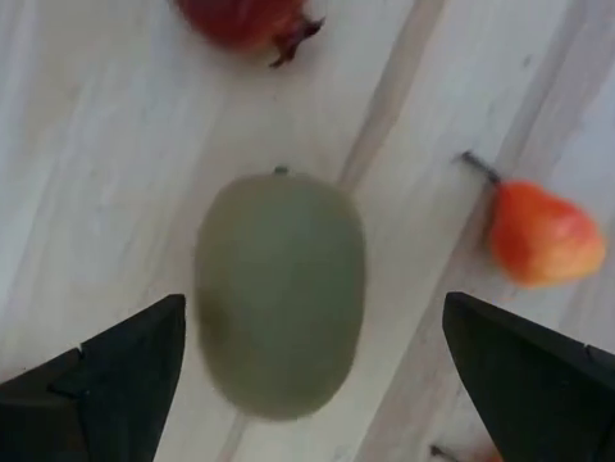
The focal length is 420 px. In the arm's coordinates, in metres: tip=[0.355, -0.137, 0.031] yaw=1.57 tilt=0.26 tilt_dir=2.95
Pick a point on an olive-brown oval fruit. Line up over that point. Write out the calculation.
Olive-brown oval fruit: pixel (281, 294)
Going straight down, the gripper lands at: (313, 307)
Gap right in the picture ≈ -0.009 m
Gap up in the picture ≈ 0.006 m
Picture right, in the arm's axes = (cos(yaw), sin(yaw)) = (cos(1.57), sin(1.57)) = (0.001, 1.000)
Picture up, in the arm's axes = (-sin(yaw), cos(yaw)) = (-1.000, 0.001)
Move = gap right × picture right + gap up × picture up = -0.009 × (0.001, 1.000) + 0.006 × (-1.000, 0.001) = (-0.006, -0.009) m
Goal = tip + move = (0.355, -0.137) + (-0.006, -0.009) = (0.349, -0.146) m
Length of the move = √((-0.006)² + (-0.009)²) = 0.011 m
Lined up to begin with (within 0.02 m)? 0.011 < 0.02, so yes
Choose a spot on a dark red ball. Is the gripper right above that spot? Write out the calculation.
Dark red ball: pixel (244, 21)
Going straight down, the gripper lands at: (313, 307)
Gap right in the picture ≈ -0.017 m
Gap up in the picture ≈ 0.073 m
Picture right, in the arm's axes = (cos(yaw), sin(yaw)) = (cos(1.57), sin(1.57)) = (0.001, 1.000)
Picture up, in the arm's axes = (-sin(yaw), cos(yaw)) = (-1.000, 0.001)
Move = gap right × picture right + gap up × picture up = -0.017 × (0.001, 1.000) + 0.073 × (-1.000, 0.001) = (-0.073, -0.017) m
Goal = tip + move = (0.355, -0.137) + (-0.073, -0.017) = (0.282, -0.154) m
Length of the move = √((-0.073)² + (-0.017)²) = 0.075 m
Lined up (within 0.02 m)? 0.075 ≥ 0.02, so no
